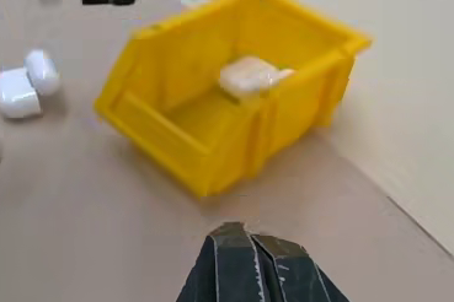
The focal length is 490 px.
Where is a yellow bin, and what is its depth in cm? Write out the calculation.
Position in the image: (164, 98)
Opposite edges: (131, 38), (307, 128)
Size in the image = √((307 - 131)² + (128 - 38)²) = 198 px
True size ≈ 14.4 cm
Distance from the camera = focal length · true size / size in the image = 490 · 14.4 / 198 = 35.6 cm
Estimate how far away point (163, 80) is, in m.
0.37
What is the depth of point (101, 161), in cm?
35.2
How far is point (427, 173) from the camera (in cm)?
37.5
